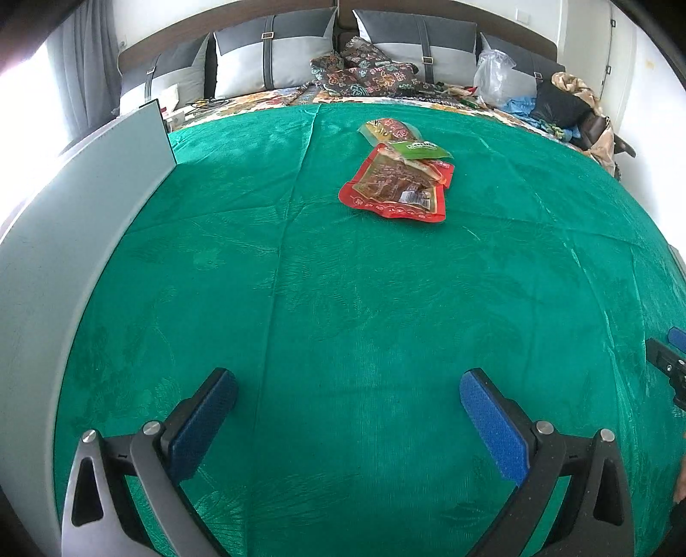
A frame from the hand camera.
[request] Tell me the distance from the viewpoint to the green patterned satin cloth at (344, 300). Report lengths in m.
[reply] 0.139 m
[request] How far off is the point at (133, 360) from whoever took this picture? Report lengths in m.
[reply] 0.115 m
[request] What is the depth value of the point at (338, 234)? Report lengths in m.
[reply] 0.169 m
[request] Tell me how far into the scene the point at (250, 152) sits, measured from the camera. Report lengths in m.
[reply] 0.260 m
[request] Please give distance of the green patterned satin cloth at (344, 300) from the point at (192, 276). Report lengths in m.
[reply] 0.100 m
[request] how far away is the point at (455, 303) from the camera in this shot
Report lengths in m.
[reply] 0.137 m
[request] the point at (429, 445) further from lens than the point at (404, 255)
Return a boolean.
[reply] false
